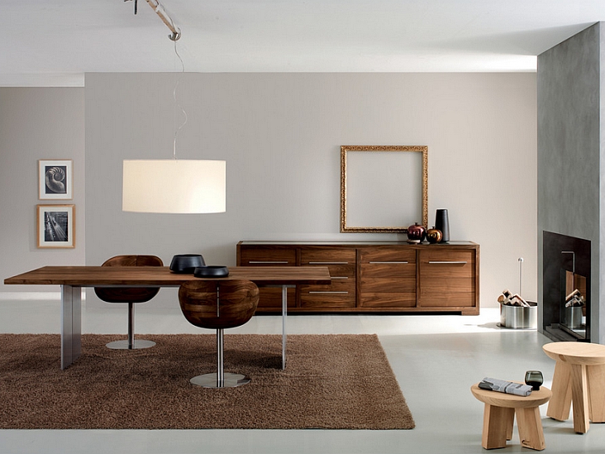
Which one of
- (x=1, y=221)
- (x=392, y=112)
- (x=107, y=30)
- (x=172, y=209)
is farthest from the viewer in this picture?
(x=1, y=221)

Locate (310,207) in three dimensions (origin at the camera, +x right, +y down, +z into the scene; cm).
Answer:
(8, -21, 737)

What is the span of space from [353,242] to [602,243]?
2.86m

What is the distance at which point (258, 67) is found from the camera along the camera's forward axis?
697 centimetres

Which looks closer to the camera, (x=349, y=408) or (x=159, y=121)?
(x=349, y=408)

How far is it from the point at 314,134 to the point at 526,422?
179 inches

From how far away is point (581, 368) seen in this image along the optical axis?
3622 mm

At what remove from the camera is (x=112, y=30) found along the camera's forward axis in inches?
212

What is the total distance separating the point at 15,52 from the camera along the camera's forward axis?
628cm

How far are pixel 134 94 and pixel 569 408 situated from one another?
5.32m

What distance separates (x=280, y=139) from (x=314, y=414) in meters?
4.03

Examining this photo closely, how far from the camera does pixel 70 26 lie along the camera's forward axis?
17.3 feet

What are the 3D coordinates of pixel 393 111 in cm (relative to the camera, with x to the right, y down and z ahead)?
(95, -120, 731)

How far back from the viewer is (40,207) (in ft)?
28.3

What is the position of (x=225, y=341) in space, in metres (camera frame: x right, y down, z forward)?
(-0.62, 0.92, 5.72)

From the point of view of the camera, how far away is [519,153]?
7.34 meters

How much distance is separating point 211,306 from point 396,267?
3.12 metres

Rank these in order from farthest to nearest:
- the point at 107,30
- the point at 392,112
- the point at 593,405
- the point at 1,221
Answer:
the point at 1,221 > the point at 392,112 > the point at 107,30 > the point at 593,405

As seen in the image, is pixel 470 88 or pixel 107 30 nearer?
pixel 107 30

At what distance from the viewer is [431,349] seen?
18.0ft

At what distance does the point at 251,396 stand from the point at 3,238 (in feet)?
18.5

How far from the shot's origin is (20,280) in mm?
4551

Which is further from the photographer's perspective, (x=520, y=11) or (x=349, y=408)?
(x=520, y=11)
